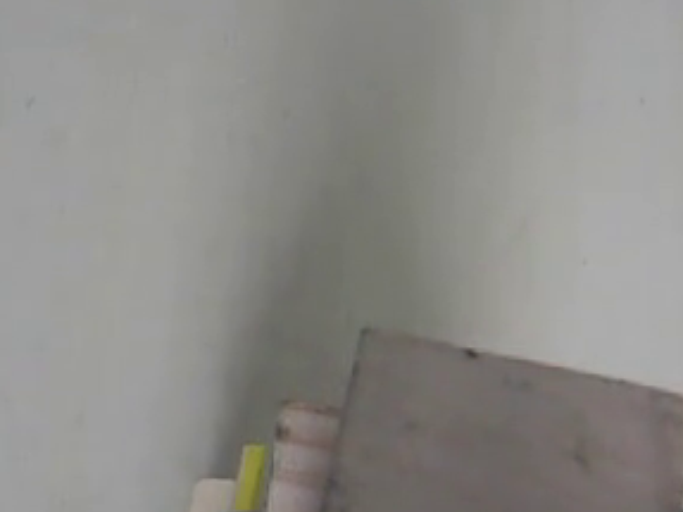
The smallest cube at (493,510) has a depth from the camera of 12 cm.
The spot at pixel (134,372) has a depth from the camera of 38 cm.
The spot at pixel (34,141) has a depth from the camera of 41 cm.
The spot at pixel (643,215) has a depth from the camera of 42 cm.
